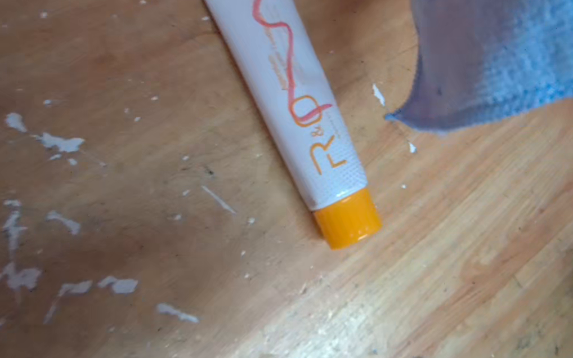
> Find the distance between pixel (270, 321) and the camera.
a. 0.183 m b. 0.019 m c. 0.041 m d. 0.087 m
a.
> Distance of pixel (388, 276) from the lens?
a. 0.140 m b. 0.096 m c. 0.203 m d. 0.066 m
c.
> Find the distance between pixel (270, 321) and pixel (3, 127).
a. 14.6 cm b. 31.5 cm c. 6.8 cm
a.
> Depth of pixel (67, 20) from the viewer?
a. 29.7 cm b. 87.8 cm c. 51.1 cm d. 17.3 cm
d.
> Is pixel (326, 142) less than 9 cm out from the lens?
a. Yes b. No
b.
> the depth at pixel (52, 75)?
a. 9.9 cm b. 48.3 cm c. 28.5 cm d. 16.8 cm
d.
